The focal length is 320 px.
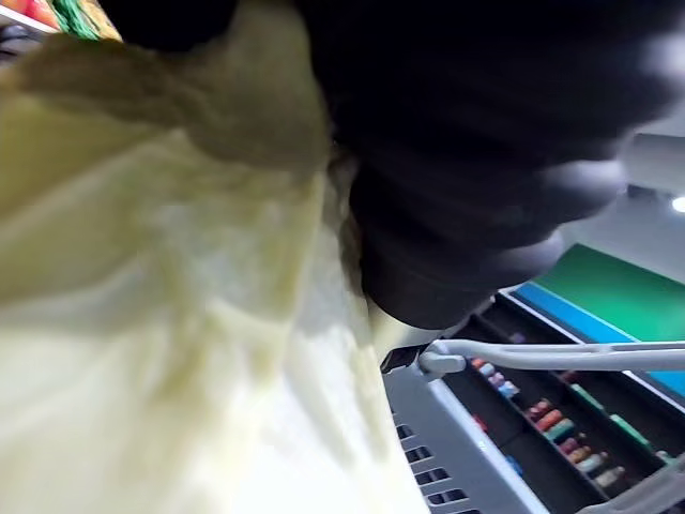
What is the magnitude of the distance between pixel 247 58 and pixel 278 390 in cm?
6.6

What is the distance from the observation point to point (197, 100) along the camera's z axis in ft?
0.231

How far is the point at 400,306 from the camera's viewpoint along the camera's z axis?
85 mm

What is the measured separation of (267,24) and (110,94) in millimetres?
40

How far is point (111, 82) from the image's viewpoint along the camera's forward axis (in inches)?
2.76

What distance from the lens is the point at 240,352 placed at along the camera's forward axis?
0.063m

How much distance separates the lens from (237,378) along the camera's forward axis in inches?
2.41

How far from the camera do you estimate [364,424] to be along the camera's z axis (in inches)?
2.88

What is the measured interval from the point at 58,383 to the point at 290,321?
0.040 metres

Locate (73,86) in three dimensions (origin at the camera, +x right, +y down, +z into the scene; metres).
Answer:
(-0.060, -0.039, 0.069)

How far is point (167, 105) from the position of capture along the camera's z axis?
0.232 ft

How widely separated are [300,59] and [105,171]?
0.045 metres

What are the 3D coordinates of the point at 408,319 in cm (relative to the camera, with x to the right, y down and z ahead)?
(1.5, 1.4, 8.7)

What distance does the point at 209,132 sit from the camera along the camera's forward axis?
0.073m

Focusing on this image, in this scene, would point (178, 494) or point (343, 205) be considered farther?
point (343, 205)

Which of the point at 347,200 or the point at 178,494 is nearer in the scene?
the point at 178,494

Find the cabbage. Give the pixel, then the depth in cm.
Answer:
(161, 321), 6.1 cm
